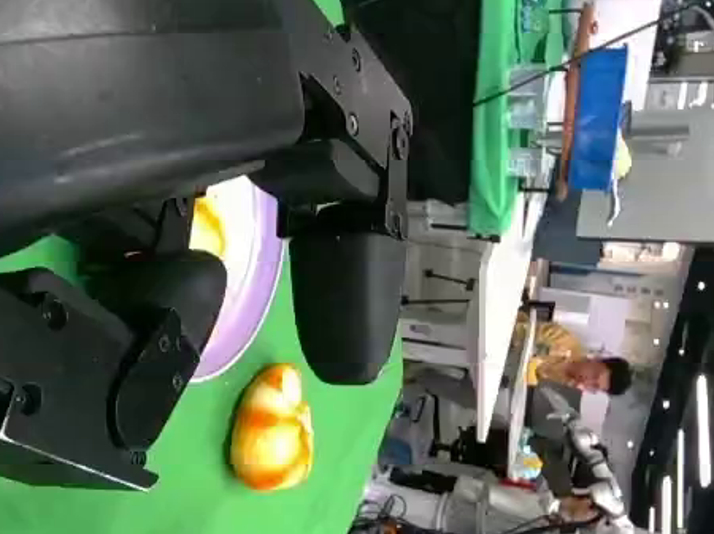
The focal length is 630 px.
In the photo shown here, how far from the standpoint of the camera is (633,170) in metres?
1.538

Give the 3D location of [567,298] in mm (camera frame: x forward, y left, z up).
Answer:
(5580, -1828, -285)

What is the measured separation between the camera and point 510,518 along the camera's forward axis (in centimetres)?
274.3

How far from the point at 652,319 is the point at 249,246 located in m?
5.576

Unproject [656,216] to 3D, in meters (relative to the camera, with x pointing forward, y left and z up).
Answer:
(1.414, -0.650, 0.109)

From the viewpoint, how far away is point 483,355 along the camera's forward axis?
1.388 metres

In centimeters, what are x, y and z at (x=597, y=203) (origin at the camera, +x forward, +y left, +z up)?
(144.7, -53.5, 14.0)

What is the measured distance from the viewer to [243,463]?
0.462 metres

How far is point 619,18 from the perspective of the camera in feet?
6.596

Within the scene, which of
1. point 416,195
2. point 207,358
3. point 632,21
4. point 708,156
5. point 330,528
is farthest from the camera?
point 632,21

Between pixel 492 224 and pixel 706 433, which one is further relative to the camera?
pixel 706 433

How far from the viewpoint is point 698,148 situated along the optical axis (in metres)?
1.568

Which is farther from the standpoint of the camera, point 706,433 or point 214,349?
point 706,433

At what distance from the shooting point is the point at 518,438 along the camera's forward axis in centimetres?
275.2

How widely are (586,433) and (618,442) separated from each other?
309.2 centimetres

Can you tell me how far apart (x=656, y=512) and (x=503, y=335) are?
14.636 feet

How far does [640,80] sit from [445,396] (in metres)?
2.136

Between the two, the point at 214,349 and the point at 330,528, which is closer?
the point at 214,349

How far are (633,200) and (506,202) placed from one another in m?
0.482

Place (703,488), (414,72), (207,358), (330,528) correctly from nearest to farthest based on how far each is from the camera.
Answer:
(207,358) < (330,528) < (414,72) < (703,488)

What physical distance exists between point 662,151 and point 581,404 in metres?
1.607

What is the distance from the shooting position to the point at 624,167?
1.172 meters

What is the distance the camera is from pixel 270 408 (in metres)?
0.472
